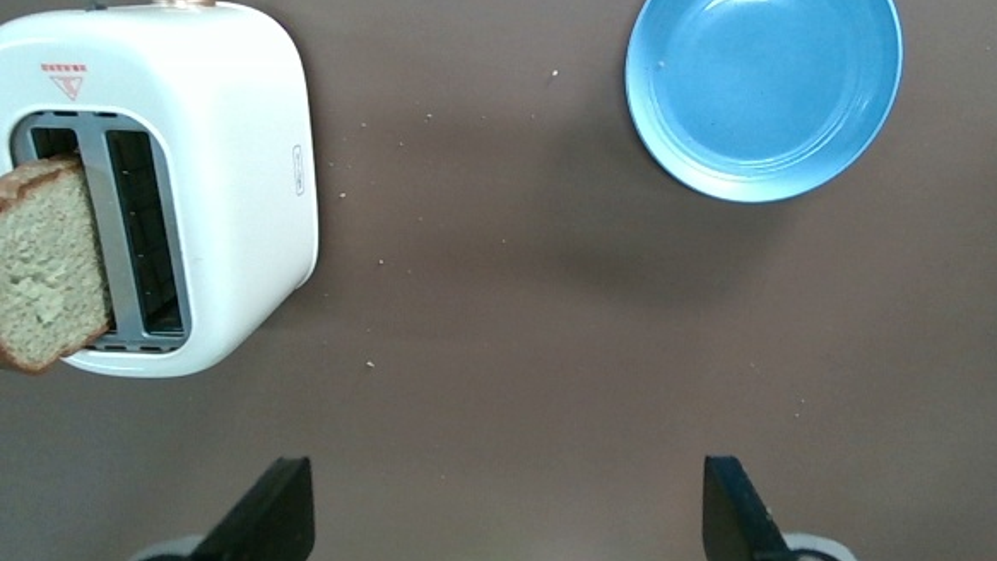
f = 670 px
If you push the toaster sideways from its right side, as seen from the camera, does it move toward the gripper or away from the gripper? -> away from the gripper
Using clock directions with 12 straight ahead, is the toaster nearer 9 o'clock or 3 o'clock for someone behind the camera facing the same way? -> 9 o'clock
